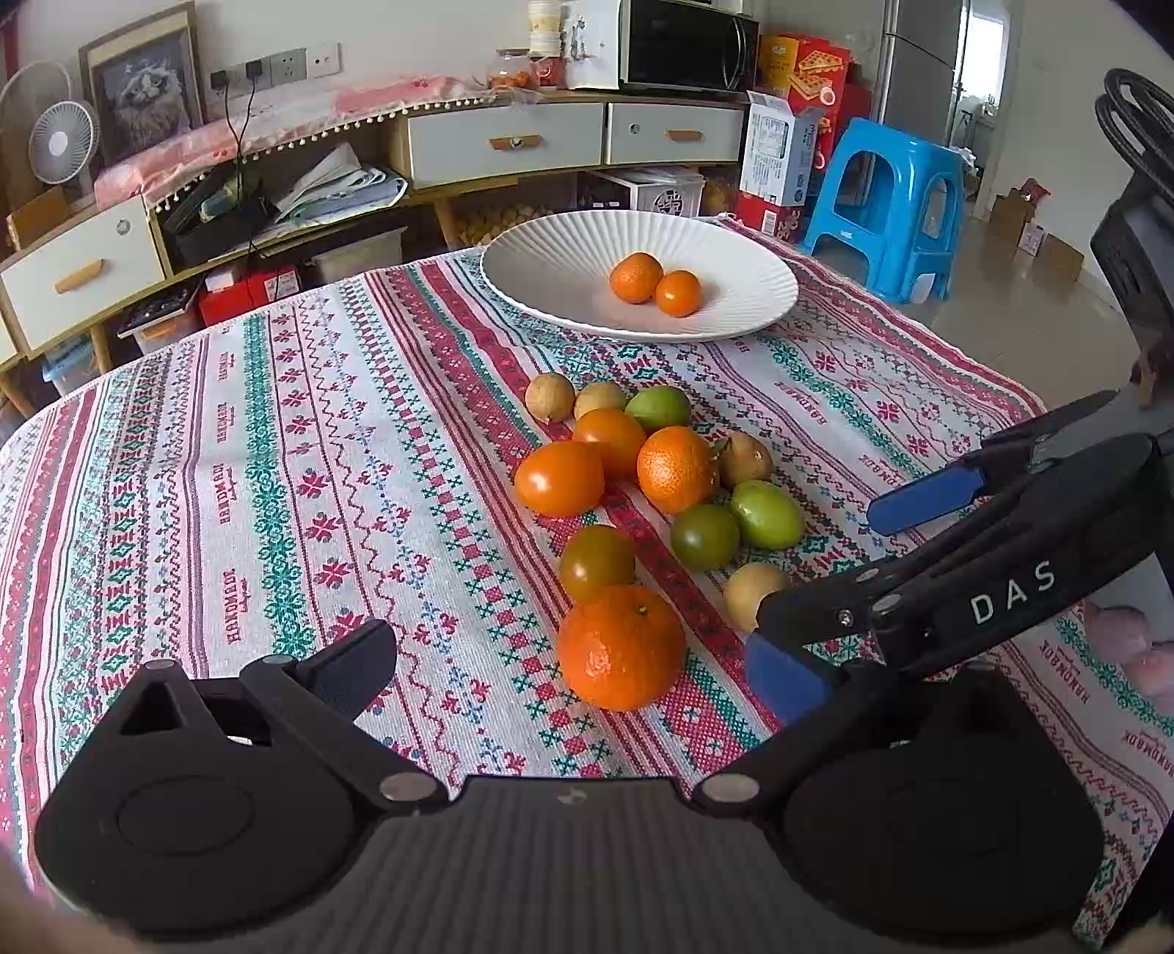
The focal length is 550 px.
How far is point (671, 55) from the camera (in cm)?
98.3
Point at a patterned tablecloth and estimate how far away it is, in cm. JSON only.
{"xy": [293, 456], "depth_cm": 24.9}
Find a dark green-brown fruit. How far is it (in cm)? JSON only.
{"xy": [596, 562], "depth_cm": 19.9}
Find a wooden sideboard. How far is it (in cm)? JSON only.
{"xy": [505, 140], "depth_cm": 100.6}
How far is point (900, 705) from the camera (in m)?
0.08
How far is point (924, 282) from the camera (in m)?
1.22
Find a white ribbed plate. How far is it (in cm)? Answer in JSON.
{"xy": [542, 272], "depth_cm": 36.3}
